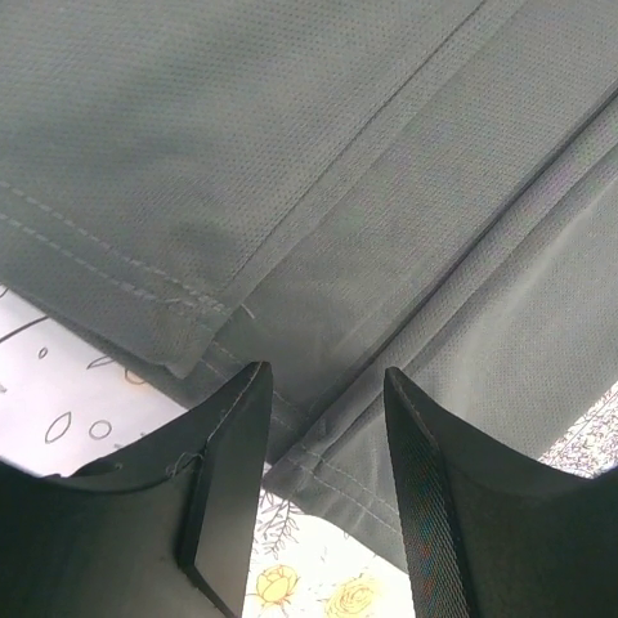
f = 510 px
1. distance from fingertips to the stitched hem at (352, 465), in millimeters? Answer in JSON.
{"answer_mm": 44}
